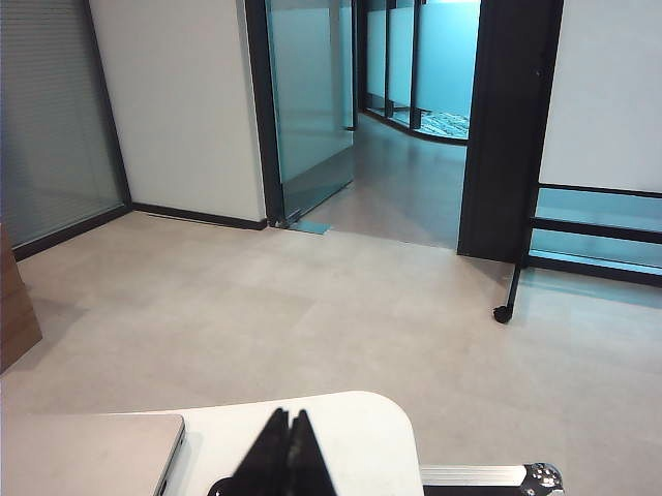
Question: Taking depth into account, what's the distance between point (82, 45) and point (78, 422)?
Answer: It's about 2.68 m.

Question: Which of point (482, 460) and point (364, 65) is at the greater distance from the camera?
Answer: My answer is point (364, 65).

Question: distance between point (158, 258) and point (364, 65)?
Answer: That's roughly 3.25 m.

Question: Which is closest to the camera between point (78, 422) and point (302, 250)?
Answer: Point (78, 422), by the look of it.

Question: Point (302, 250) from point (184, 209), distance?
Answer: roughly 0.89 m

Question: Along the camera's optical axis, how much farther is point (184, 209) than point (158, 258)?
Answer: 0.48 m farther.

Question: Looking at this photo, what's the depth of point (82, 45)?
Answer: The camera is 2.51 m from point (82, 45).

